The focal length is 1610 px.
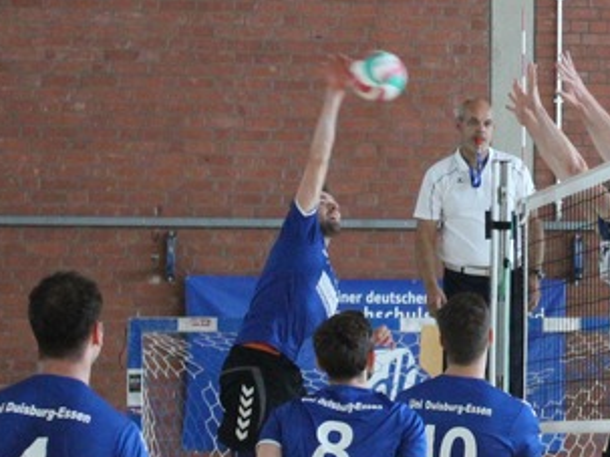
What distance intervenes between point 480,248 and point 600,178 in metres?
1.73

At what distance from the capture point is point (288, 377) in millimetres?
7918

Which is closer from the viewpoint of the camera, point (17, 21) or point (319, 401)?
point (319, 401)

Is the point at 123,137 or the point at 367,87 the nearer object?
the point at 367,87

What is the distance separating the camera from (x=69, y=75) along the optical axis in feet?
40.7

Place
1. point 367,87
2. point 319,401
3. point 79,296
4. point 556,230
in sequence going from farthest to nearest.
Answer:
point 556,230
point 367,87
point 319,401
point 79,296

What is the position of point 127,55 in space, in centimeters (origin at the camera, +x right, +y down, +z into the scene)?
(-133, -130, 1242)

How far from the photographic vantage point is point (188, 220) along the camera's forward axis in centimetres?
1224

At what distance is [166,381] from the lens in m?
12.1

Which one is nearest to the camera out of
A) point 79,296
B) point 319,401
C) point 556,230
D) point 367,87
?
point 79,296

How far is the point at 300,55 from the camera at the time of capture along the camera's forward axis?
12432 mm

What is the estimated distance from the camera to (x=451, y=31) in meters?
12.5

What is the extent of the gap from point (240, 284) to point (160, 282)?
0.62 metres

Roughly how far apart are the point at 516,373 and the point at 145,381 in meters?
4.09

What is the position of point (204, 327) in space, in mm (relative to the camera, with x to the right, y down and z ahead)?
(-678, 668, 10961)

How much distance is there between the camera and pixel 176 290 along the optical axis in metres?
12.3

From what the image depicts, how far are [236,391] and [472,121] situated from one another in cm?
210

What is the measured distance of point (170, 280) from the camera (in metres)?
12.2

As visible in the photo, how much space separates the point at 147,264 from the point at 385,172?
1.93 meters

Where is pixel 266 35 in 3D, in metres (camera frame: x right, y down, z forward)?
(-0.29, -1.47, 12.45)

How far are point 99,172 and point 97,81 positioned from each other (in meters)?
0.69

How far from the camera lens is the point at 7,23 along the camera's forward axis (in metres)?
12.4
